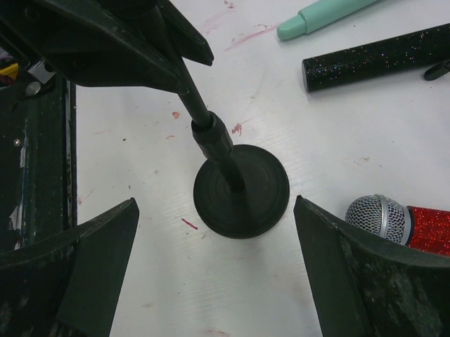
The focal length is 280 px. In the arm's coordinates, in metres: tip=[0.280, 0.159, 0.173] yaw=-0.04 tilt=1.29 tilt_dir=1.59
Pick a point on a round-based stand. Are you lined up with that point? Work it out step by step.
Round-based stand: pixel (244, 214)
Spot straight below the gripper: (252, 248)
Gap right in the image ≈ -0.005 m
Gap up in the image ≈ 0.035 m
Image right, in the arm's axes = (cos(yaw), sin(yaw)) = (cos(-0.04), sin(-0.04)) = (0.999, -0.040)
Image up, in the arm's axes = (-sin(yaw), cos(yaw)) = (0.040, 0.999)
Move = gap right × image right + gap up × image up = -0.005 × (0.999, -0.040) + 0.035 × (0.040, 0.999) = (-0.004, 0.035) m
Target = tip + move = (0.280, 0.159) + (-0.004, 0.035) = (0.276, 0.194) m
Length of the move = √((-0.004)² + 0.035²) = 0.035 m
Lined up (within 0.02 m)? 0.035 ≥ 0.02, so no
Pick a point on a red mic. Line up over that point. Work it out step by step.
Red mic: pixel (419, 228)
Spot straight below the gripper: (252, 248)
Gap right in the image ≈ 0.147 m
Gap up in the image ≈ 0.004 m
Image right, in the arm's axes = (cos(yaw), sin(yaw)) = (cos(-0.04), sin(-0.04)) = (0.999, -0.040)
Image up, in the arm's axes = (-sin(yaw), cos(yaw)) = (0.040, 0.999)
Move = gap right × image right + gap up × image up = 0.147 × (0.999, -0.040) + 0.004 × (0.040, 0.999) = (0.147, -0.002) m
Target = tip + move = (0.280, 0.159) + (0.147, -0.002) = (0.427, 0.157) m
Length of the move = √(0.147² + (-0.002)²) = 0.147 m
Lined up to begin with (within 0.02 m)? 0.147 ≥ 0.02, so no
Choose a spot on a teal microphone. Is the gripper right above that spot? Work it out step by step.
Teal microphone: pixel (322, 13)
Spot straight below the gripper: (252, 248)
Gap right in the image ≈ 0.111 m
Gap up in the image ≈ 0.291 m
Image right, in the arm's axes = (cos(yaw), sin(yaw)) = (cos(-0.04), sin(-0.04)) = (0.999, -0.040)
Image up, in the arm's axes = (-sin(yaw), cos(yaw)) = (0.040, 0.999)
Move = gap right × image right + gap up × image up = 0.111 × (0.999, -0.040) + 0.291 × (0.040, 0.999) = (0.123, 0.286) m
Target = tip + move = (0.280, 0.159) + (0.123, 0.286) = (0.403, 0.445) m
Length of the move = √(0.123² + 0.286²) = 0.311 m
Lined up (within 0.02 m)? 0.311 ≥ 0.02, so no
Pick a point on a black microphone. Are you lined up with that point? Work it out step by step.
Black microphone: pixel (425, 47)
Spot straight below the gripper: (252, 248)
Gap right in the image ≈ 0.205 m
Gap up in the image ≈ 0.198 m
Image right, in the arm's axes = (cos(yaw), sin(yaw)) = (cos(-0.04), sin(-0.04)) = (0.999, -0.040)
Image up, in the arm's axes = (-sin(yaw), cos(yaw)) = (0.040, 0.999)
Move = gap right × image right + gap up × image up = 0.205 × (0.999, -0.040) + 0.198 × (0.040, 0.999) = (0.213, 0.190) m
Target = tip + move = (0.280, 0.159) + (0.213, 0.190) = (0.493, 0.349) m
Length of the move = √(0.213² + 0.190²) = 0.285 m
Lined up (within 0.02 m)? 0.285 ≥ 0.02, so no
